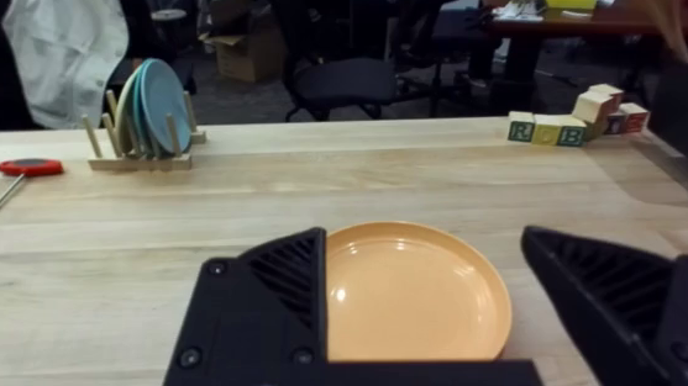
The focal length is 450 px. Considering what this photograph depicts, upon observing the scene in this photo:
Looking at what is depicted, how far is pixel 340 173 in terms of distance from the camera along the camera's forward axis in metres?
0.554

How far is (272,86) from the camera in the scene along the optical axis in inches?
120.01

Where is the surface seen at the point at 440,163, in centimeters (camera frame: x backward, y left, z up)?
(-57.2, -12.1, 3.7)

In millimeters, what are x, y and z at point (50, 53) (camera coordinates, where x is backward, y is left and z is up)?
(-1196, 799, 379)

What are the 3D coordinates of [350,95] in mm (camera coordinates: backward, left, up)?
(-1756, -23, 379)

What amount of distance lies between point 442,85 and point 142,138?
2.300 metres

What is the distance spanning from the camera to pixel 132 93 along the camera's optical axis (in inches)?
19.74

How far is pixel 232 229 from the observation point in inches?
18.28

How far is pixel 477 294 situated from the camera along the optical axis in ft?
1.250

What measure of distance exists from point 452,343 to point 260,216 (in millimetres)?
239

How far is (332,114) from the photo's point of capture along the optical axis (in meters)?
2.444

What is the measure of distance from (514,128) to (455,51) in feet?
5.532

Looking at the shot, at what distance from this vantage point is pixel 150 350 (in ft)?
1.126

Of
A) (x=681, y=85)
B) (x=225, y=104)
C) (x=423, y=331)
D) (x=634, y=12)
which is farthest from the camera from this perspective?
(x=225, y=104)

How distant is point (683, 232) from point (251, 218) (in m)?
0.438

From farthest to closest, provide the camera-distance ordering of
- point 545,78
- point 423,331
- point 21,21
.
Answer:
point 545,78
point 21,21
point 423,331

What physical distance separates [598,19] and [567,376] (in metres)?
1.555

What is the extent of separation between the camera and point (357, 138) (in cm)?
62.7

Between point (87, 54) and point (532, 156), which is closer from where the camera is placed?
point (532, 156)

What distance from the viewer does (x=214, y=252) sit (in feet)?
1.430

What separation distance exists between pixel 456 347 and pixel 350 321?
0.275ft

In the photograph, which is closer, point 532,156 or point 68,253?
point 68,253

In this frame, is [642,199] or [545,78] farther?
[545,78]
